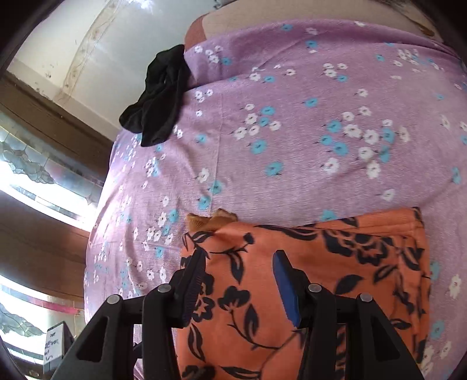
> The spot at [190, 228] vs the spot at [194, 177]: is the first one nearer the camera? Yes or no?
Yes.
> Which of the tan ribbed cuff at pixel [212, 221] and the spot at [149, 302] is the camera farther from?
The tan ribbed cuff at pixel [212, 221].
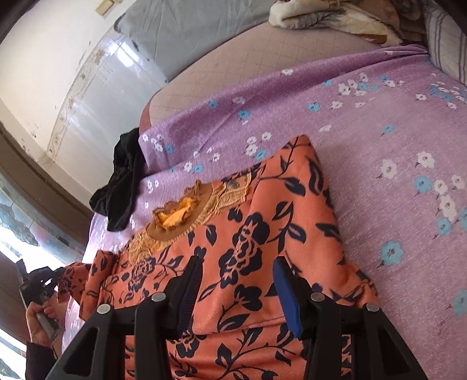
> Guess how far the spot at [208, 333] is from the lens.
14.0 cm.
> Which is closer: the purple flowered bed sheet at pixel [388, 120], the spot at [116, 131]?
The purple flowered bed sheet at pixel [388, 120].
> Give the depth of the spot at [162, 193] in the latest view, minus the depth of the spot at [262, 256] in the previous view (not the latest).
28.4 cm.
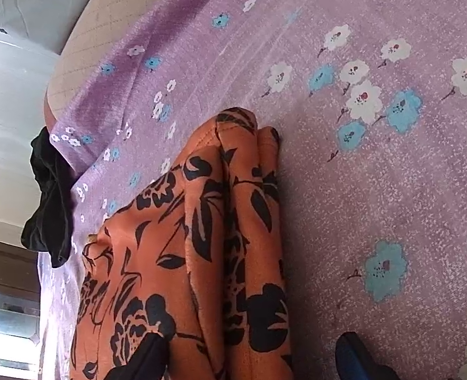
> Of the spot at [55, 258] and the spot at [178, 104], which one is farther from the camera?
The spot at [55, 258].
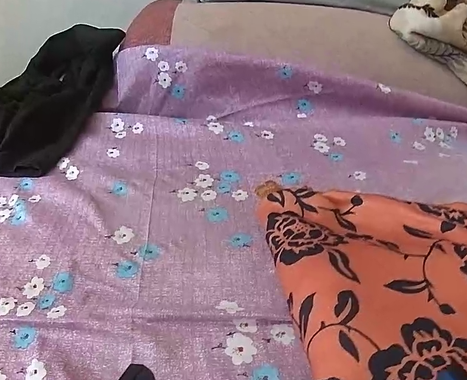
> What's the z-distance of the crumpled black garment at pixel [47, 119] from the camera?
51.5 cm.
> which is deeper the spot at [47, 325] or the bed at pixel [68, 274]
The bed at pixel [68, 274].
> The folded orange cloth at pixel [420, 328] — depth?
19.0 cm.
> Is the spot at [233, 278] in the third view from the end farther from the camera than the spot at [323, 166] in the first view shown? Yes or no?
No.
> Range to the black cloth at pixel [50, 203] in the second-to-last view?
61.7 cm.
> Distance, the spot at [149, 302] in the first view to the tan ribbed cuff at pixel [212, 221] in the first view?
12.5 cm.
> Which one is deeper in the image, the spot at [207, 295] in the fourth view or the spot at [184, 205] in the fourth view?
The spot at [184, 205] in the fourth view.
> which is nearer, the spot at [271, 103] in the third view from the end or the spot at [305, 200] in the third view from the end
The spot at [305, 200] in the third view from the end.
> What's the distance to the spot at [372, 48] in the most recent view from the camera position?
59.4 cm.
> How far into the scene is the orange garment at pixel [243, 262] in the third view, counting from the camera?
12.9 cm.
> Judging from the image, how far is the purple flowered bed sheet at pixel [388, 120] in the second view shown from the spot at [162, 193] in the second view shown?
46.4 cm.
